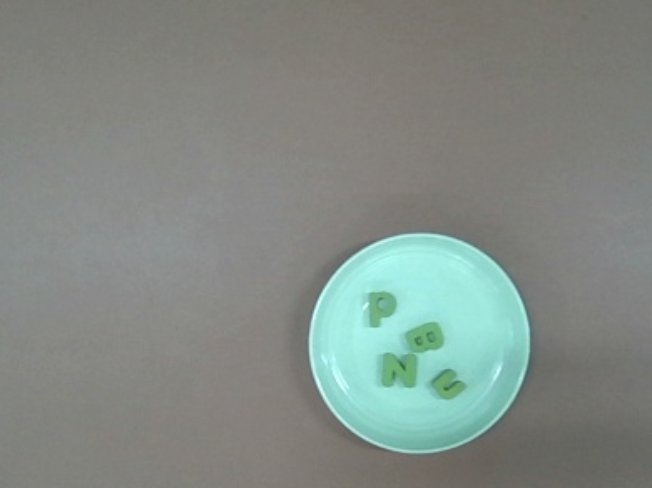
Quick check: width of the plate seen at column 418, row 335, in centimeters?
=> 19.9 cm.
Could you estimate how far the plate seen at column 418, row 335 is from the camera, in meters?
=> 0.601 m.
